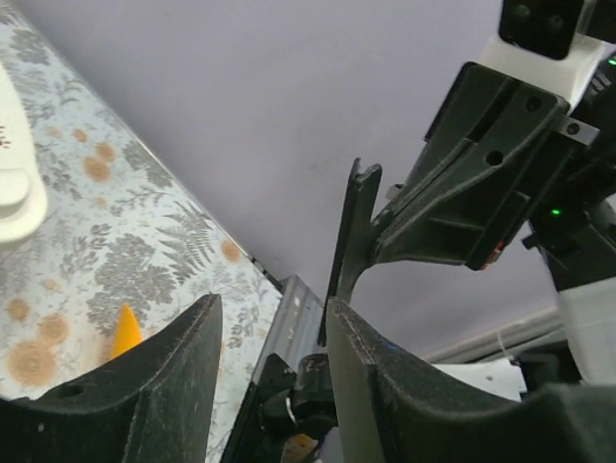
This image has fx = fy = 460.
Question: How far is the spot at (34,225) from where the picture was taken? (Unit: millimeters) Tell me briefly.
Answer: Along the camera's viewing axis, the spot at (34,225) is 361 mm out.

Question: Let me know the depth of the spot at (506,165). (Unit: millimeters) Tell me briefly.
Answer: The distance between the lens and the spot at (506,165) is 248 mm.

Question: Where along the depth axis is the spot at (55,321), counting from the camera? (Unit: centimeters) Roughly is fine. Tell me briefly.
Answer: The camera sees the spot at (55,321) at a depth of 45 cm.

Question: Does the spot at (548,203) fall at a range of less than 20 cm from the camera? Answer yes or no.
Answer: No.

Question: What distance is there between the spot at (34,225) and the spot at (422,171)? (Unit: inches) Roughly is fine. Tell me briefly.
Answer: A string stretched from the spot at (34,225) to the spot at (422,171) would measure 12 in.

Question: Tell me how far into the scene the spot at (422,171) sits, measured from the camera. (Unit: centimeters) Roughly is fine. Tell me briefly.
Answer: Relative to the camera, the spot at (422,171) sits at a depth of 24 cm.

